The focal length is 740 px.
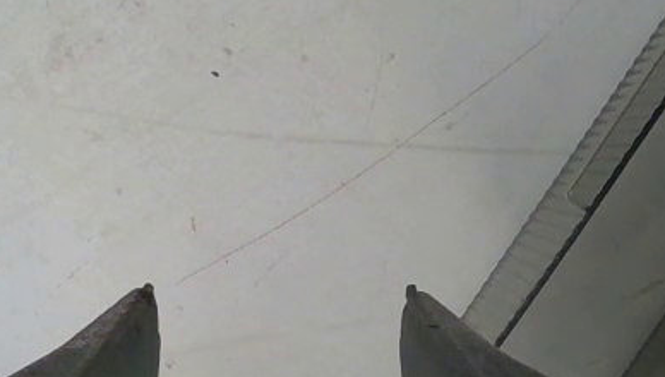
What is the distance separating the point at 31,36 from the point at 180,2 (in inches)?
2.64

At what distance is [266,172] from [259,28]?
6.2 cm

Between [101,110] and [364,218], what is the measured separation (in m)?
0.124

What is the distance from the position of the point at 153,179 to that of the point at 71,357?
0.223 m

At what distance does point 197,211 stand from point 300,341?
0.240 ft

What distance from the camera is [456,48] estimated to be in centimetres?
32.2

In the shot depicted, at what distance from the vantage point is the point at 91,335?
0.111 m

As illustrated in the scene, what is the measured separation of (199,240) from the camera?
1.055ft

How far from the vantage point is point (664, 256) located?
1.072 feet

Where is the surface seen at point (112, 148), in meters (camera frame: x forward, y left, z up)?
(0.319, 0.097, 0.018)

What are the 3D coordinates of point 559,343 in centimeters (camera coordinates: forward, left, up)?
(32.7, -9.9, -6.8)

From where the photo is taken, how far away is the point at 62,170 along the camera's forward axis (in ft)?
1.046

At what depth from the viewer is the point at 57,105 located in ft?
1.042

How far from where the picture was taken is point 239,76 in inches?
12.58

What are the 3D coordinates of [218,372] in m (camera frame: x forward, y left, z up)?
(0.324, 0.051, -0.082)

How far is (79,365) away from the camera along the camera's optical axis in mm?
98

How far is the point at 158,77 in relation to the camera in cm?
31.9

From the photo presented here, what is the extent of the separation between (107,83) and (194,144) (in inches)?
1.83
